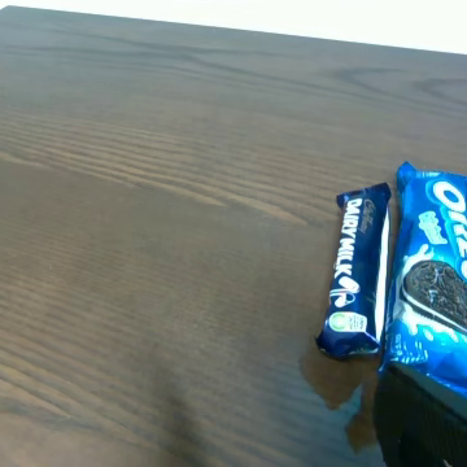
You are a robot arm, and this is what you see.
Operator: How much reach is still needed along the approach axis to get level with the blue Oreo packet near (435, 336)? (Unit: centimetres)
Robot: roughly 9 cm
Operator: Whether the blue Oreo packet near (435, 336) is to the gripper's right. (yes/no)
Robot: yes
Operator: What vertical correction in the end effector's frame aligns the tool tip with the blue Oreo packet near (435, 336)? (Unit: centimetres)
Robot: 6 cm down
